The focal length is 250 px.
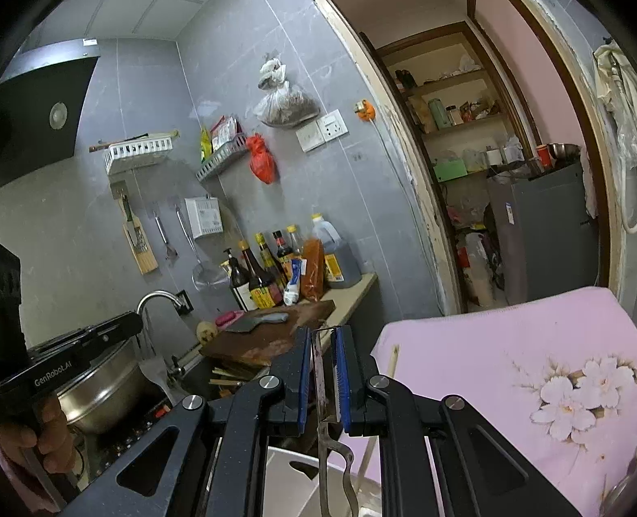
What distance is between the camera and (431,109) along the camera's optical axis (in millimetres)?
1541

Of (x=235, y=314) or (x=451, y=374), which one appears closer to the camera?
(x=451, y=374)

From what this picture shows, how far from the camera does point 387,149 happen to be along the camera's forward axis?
0.674m

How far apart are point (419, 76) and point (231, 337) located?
7.107ft

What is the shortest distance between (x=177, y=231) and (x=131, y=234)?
0.190 metres

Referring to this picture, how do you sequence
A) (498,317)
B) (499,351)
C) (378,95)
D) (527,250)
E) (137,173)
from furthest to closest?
1. (527,250)
2. (137,173)
3. (378,95)
4. (498,317)
5. (499,351)

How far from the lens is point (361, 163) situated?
0.725 metres

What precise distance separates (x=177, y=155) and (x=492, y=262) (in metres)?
1.903

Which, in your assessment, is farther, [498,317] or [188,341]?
[188,341]

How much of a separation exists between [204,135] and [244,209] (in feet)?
1.225

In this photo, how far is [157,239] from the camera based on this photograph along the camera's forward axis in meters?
0.749

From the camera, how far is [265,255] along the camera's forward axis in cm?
90.6

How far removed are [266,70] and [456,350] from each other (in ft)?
3.053

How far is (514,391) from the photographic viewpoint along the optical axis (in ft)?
0.697

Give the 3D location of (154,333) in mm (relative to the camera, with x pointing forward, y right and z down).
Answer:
(669, -541, 240)

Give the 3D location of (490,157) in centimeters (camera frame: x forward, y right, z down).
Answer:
(139.9, 124.3, -75.2)

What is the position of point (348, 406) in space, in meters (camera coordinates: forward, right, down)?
(0.069, 0.009, 0.047)

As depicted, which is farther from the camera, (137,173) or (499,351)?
(137,173)

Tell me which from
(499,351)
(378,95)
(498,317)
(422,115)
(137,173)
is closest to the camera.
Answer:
(499,351)

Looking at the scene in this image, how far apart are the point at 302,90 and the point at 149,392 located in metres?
0.930

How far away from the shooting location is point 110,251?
1.955ft

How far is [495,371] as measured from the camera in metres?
0.259

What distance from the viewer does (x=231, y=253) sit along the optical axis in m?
0.885
